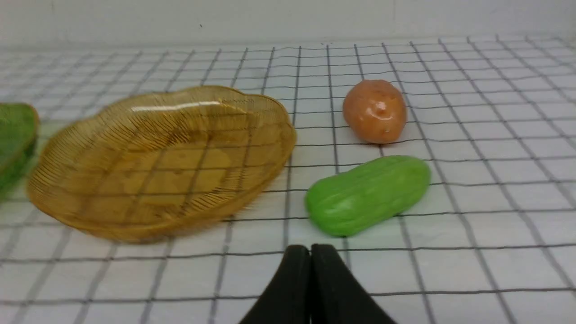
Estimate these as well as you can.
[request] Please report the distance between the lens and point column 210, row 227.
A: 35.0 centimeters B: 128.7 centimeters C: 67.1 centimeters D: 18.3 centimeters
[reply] A
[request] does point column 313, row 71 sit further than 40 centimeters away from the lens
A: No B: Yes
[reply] B
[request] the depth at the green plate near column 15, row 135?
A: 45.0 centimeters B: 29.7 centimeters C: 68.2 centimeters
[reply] A
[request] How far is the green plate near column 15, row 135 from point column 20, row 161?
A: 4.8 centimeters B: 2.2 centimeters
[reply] A
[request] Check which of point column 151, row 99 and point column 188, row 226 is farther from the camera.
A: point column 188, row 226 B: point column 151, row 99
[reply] B
